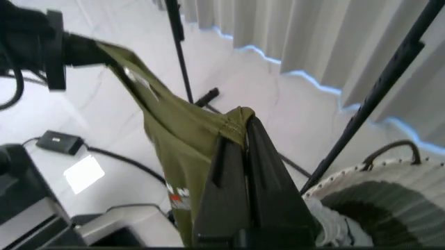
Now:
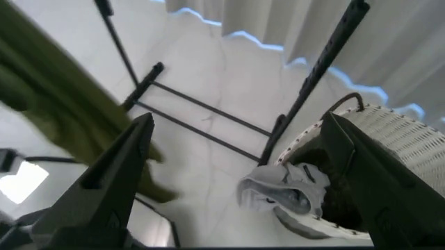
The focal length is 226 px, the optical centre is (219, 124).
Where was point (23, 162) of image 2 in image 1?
[85, 150]
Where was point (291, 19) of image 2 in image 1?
[353, 65]
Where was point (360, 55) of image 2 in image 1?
[432, 110]
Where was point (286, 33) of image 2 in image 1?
[345, 78]
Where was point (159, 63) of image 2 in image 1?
[215, 89]
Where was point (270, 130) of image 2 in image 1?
[311, 172]
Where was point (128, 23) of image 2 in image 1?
[198, 52]
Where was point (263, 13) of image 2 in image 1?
[324, 56]
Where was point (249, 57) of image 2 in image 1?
[303, 96]
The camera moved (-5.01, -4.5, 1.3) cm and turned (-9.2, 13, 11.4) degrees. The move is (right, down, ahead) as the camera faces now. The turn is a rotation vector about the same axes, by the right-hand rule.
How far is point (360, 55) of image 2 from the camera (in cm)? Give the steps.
Match in image 1: (432, 110)
Lens distortion: too large to triangulate
Depth ≈ 110.6 cm
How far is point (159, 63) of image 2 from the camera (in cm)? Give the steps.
Match in image 1: (215, 89)
Lens distortion: small
Corrected for the turn = (215, 89) rotated by (9.2, -13, -11.4) degrees = (150, 56)
Shift in x = 150 − 159 = -9 px, too small to triangulate
Depth ≈ 122.7 cm
